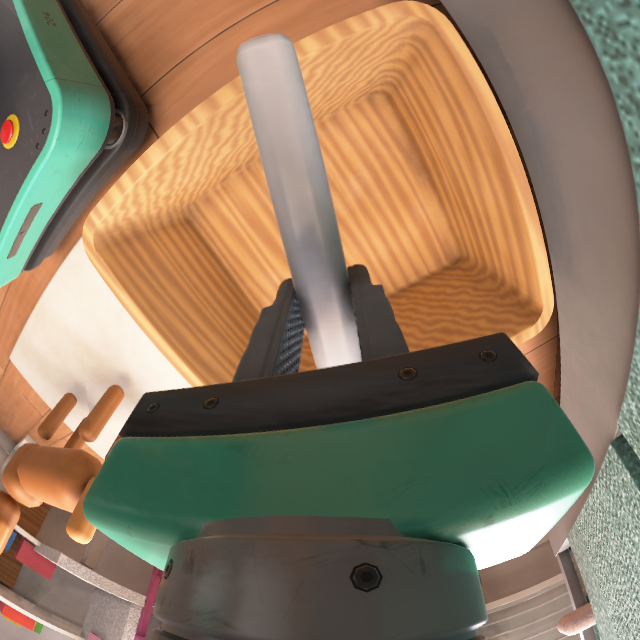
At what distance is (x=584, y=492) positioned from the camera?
1.323 feet

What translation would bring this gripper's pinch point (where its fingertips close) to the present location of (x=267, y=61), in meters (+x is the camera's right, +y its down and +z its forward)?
(-0.028, -0.101, -0.082)

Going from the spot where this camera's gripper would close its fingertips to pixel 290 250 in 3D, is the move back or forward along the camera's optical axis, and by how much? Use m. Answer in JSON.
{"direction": "back", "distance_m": 0.038}

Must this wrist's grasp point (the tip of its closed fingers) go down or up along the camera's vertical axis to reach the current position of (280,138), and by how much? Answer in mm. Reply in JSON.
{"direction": "up", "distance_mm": 64}

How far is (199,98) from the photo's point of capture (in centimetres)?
39.5

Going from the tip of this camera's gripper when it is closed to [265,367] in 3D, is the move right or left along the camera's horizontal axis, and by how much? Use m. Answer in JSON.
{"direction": "left", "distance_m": 0.023}

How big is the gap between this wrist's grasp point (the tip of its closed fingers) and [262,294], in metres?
0.382

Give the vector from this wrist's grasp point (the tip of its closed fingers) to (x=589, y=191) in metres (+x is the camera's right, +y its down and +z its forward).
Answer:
(0.259, -0.106, 0.007)

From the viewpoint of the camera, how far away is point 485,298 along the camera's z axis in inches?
16.03

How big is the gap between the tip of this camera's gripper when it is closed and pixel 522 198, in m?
0.249

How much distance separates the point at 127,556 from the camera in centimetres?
134.2

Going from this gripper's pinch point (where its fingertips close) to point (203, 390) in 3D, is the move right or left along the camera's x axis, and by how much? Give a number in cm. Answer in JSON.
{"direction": "left", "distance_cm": 3.7}

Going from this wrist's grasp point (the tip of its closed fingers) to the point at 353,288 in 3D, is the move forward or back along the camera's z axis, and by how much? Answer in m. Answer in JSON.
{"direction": "back", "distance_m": 0.039}

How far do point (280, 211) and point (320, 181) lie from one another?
24 millimetres

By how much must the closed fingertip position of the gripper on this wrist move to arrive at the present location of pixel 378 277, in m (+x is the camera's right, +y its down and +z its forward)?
(0.100, -0.057, 0.343)

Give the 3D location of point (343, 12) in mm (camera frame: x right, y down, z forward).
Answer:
(39, -514, 316)

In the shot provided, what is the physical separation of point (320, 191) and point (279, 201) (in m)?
0.020

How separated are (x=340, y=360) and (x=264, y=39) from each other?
0.580 feet

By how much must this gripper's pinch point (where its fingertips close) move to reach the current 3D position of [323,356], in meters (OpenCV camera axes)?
(-0.002, 0.040, -0.013)

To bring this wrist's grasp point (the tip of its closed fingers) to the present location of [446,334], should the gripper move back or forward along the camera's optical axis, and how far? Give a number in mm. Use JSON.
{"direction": "forward", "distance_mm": 219}
